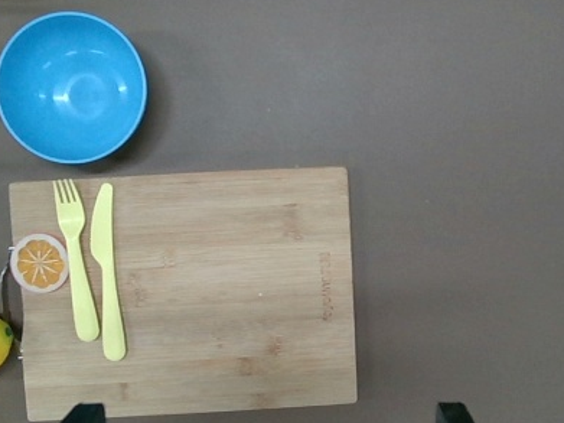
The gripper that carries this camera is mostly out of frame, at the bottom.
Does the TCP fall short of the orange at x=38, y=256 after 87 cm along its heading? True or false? false
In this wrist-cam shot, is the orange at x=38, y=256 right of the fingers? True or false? false
